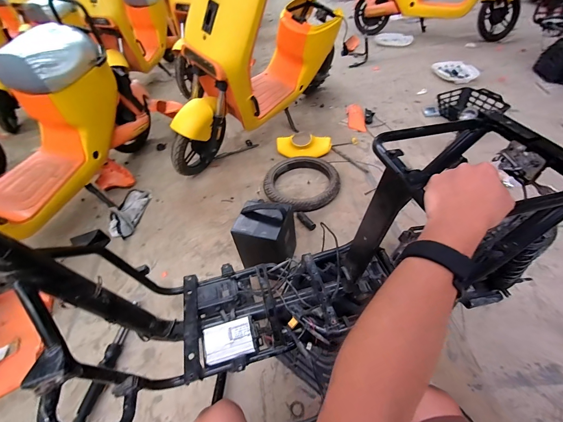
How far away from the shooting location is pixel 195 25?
96.2cm

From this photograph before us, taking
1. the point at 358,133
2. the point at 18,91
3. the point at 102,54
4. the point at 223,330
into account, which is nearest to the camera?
the point at 223,330

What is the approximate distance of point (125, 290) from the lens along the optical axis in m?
0.970

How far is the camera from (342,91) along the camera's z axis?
1.990 metres

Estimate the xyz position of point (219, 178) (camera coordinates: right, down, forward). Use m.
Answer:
(-0.336, -0.177, 1.410)

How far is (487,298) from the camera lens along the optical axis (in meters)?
0.627

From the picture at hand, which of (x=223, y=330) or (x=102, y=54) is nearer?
(x=223, y=330)

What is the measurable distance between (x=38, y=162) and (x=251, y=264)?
1.076m

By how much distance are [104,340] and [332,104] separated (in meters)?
1.802

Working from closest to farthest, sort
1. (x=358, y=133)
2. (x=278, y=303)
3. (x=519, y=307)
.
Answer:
(x=278, y=303) < (x=519, y=307) < (x=358, y=133)

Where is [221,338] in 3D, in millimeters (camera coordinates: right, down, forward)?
(-128, 269, 550)

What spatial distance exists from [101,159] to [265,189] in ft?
2.703

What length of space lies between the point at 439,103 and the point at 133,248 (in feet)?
6.301

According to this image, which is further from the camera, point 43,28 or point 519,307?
point 43,28

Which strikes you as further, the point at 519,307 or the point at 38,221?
the point at 38,221

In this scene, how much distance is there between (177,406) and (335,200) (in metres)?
0.946

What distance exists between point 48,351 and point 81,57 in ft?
3.953

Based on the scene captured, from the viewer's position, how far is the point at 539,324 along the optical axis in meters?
0.793

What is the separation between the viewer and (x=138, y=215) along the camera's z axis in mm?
1236

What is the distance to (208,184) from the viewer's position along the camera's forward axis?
1389 mm

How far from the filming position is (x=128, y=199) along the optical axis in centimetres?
133.2

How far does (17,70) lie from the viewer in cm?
92.8

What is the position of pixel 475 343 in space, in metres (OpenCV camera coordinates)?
(0.576, 0.393, 0.773)
